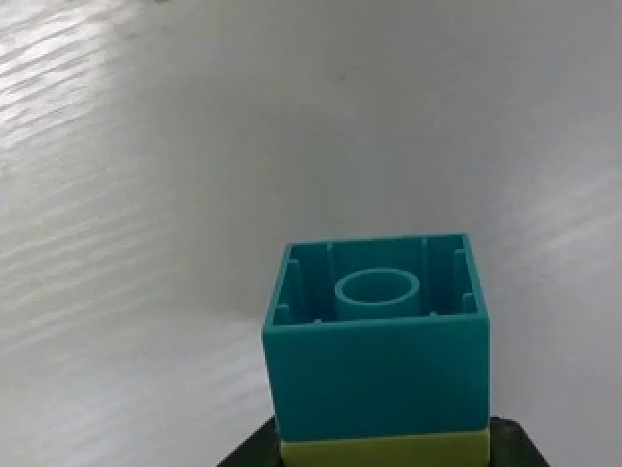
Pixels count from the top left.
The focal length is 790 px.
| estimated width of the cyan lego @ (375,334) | 1.2 inches |
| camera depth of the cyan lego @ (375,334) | 4.2 inches |
